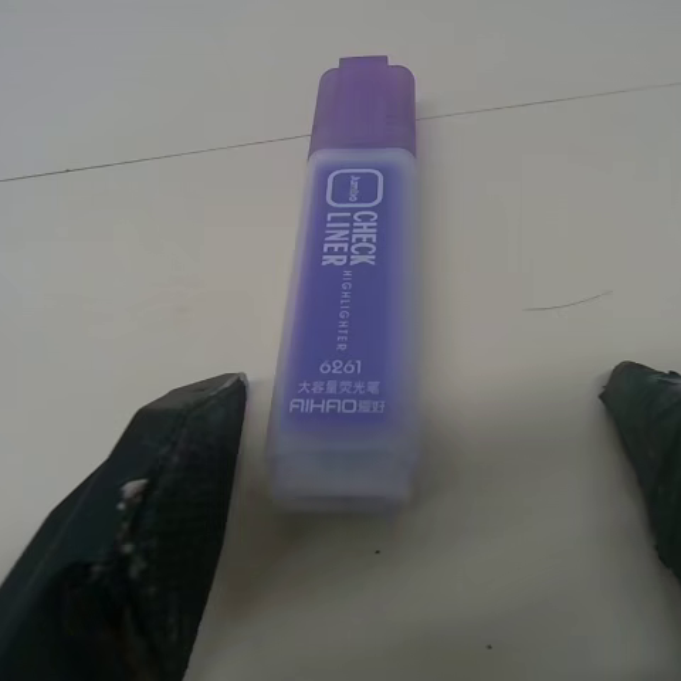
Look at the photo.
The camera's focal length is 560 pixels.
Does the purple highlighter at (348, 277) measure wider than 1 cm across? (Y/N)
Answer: Y
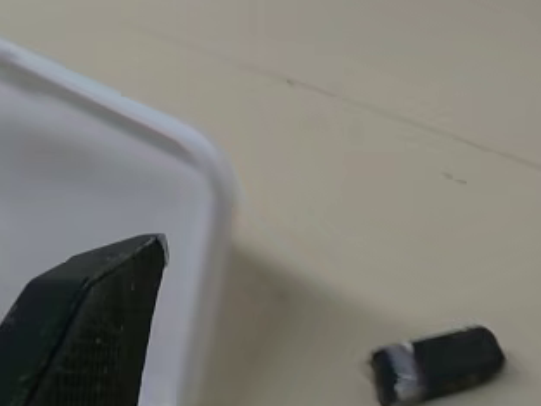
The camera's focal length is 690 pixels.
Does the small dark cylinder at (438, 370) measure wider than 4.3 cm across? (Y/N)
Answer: N
